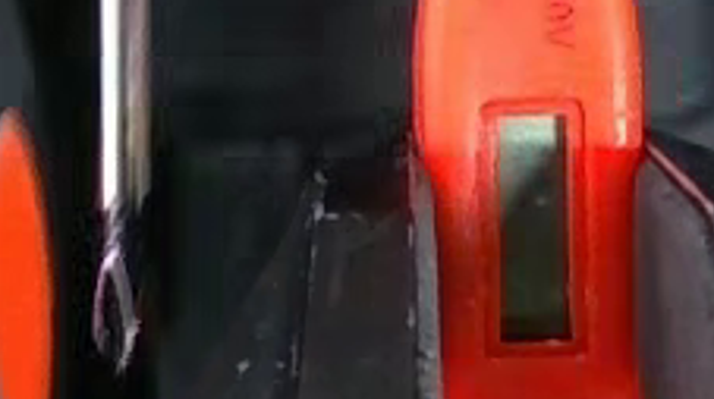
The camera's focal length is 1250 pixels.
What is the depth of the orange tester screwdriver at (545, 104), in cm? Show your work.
Real size ≈ 1.7 cm
Endpoints: (413, 106), (642, 103)
Apparent size = √((642 − 413)² + (106 − 103)²) = 229 px
Depth = focal length × real size / apparent size = 1250 × 1.7 / 229 = 9.3 cm
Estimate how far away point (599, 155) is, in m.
0.09
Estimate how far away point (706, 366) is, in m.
0.07
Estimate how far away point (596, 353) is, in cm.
9.2
